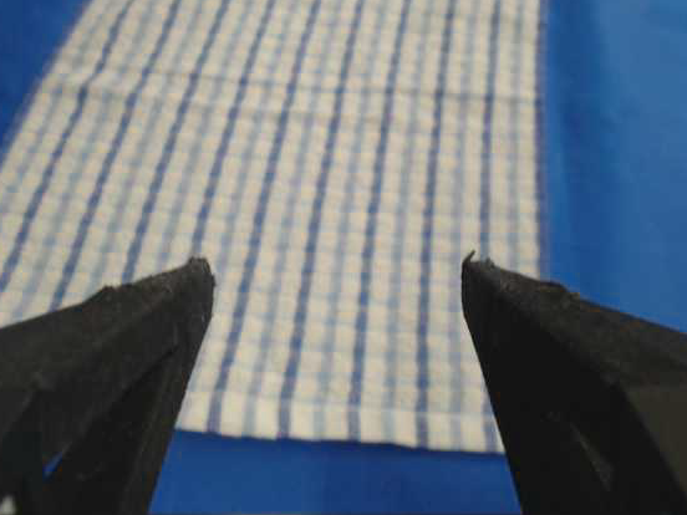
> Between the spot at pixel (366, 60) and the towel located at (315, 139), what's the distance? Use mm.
They're about 67mm apart.
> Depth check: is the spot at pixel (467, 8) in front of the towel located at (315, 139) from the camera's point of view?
No
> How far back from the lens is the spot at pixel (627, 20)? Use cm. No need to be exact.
Around 46cm.
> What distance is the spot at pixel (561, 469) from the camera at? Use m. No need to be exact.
0.13m or so.
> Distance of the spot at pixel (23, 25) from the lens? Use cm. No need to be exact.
About 44cm.
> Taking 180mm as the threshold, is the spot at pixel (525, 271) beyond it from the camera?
Yes
